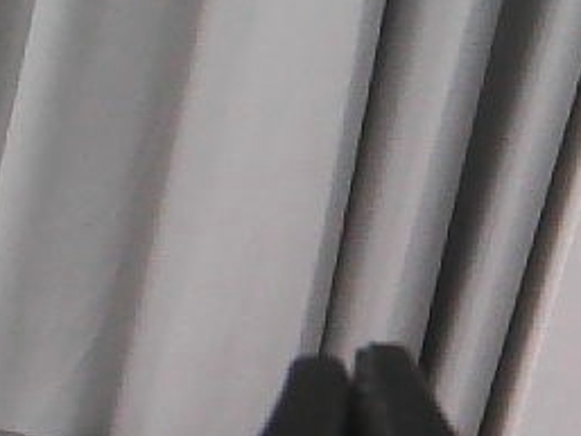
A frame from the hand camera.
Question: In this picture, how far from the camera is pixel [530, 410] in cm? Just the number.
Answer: 81.2

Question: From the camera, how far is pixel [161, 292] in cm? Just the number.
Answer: 81.5

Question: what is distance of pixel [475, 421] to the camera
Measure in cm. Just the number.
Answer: 82.6

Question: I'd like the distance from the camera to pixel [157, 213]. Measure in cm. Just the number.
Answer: 80.8

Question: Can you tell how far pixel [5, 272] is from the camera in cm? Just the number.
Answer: 77.8

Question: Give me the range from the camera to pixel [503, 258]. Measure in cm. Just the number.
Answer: 78.8

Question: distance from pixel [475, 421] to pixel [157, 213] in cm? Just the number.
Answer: 28.0

